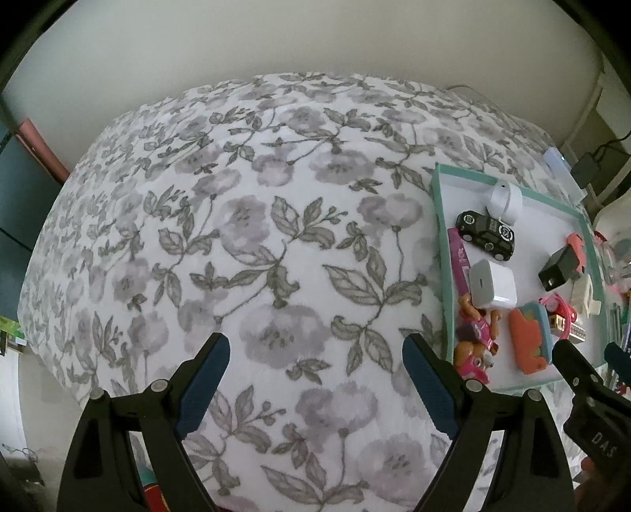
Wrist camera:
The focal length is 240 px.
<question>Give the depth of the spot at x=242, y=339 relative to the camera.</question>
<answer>20.5 centimeters</answer>
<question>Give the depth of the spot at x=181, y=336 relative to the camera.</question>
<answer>20.8 centimeters</answer>
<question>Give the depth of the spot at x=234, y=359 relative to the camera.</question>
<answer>19.8 centimeters</answer>
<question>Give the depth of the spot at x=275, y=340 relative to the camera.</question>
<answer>20.2 centimeters</answer>
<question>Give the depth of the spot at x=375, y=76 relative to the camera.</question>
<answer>35.8 centimeters</answer>
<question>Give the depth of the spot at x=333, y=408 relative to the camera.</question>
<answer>17.7 centimeters</answer>
